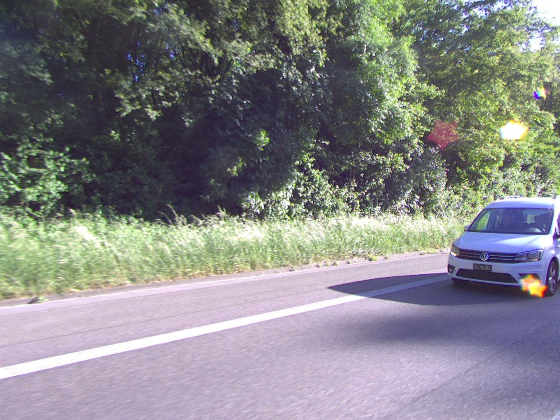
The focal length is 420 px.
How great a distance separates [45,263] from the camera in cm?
716

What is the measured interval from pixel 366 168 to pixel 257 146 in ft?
28.5

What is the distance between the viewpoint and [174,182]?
40.9 feet

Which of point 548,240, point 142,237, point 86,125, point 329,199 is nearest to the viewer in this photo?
point 548,240

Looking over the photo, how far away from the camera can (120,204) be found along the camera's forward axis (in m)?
11.8

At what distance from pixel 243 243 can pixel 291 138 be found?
15.7 feet

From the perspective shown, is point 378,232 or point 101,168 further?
point 378,232

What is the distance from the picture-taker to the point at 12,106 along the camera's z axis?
9.69 m

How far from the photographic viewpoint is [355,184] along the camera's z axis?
1830cm

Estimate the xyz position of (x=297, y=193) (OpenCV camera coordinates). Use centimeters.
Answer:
(67, -61, 1672)

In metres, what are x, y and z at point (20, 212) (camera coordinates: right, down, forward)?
(-6.44, 0.05, 10.14)

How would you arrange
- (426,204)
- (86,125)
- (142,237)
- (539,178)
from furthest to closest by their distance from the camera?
(539,178) → (426,204) → (86,125) → (142,237)

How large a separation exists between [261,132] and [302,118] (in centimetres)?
240

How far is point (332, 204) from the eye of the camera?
1763cm

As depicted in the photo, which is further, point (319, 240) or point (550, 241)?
point (319, 240)

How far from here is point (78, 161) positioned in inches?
415

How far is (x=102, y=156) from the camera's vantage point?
1117 cm

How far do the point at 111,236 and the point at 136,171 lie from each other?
13.3ft

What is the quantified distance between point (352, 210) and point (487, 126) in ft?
34.0

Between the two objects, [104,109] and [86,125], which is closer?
[104,109]

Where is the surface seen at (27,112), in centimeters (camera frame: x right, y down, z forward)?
(-636, -238, 1029)

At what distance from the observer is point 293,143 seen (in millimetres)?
13583

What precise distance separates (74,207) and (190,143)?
13.8 ft
